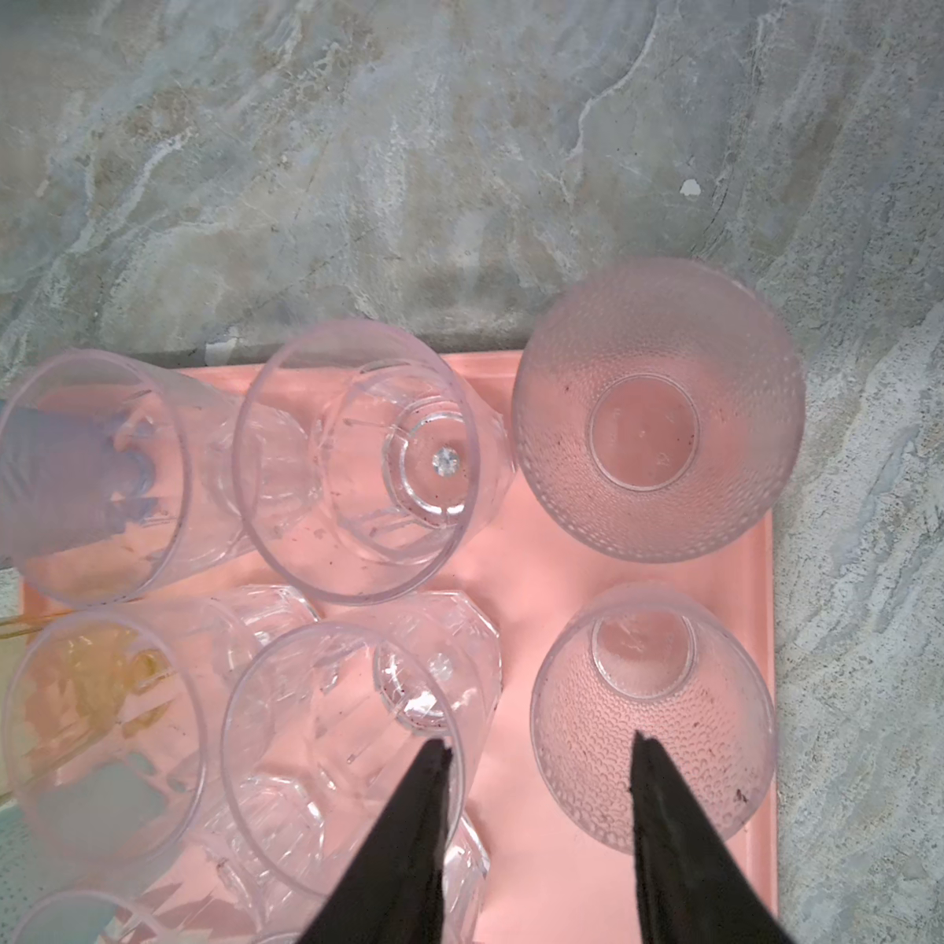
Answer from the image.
Centering the tool tip on the tray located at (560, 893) calls for a sideways translation of 1.2 cm to the right.
